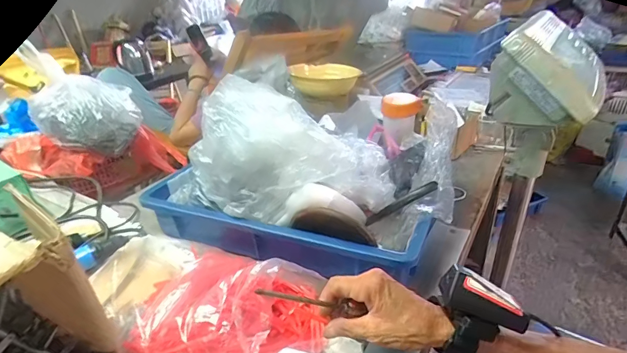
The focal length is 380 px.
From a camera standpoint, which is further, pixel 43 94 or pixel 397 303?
pixel 43 94

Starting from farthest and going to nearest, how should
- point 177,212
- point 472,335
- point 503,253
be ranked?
point 503,253 > point 177,212 > point 472,335

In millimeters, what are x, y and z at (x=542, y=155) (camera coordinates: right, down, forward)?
(399, -36, 660)

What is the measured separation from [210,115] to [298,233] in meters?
0.19

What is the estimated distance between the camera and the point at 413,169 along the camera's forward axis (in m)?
0.61

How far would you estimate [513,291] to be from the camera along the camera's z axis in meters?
1.29

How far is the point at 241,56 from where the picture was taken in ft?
3.17

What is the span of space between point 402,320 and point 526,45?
0.41 m

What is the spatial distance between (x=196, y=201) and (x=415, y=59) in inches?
42.60

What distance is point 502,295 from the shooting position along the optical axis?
12.49 inches

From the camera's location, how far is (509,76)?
0.55 m

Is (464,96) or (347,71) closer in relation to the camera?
(347,71)

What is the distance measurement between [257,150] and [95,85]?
646mm

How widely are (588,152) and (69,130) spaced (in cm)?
214.1

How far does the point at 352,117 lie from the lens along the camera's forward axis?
2.557 ft

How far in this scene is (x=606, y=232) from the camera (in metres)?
1.52

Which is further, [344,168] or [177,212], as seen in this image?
[177,212]

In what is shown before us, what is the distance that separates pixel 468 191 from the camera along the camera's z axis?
0.68 m

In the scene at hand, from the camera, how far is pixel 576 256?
4.681 ft

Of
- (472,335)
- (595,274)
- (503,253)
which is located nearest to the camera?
(472,335)

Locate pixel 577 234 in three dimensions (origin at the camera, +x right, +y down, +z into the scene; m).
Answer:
(1.064, 0.234, 1.526)

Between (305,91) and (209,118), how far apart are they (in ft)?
1.88

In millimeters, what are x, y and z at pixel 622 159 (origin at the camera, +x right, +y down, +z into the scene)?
(1269, -69, 1561)
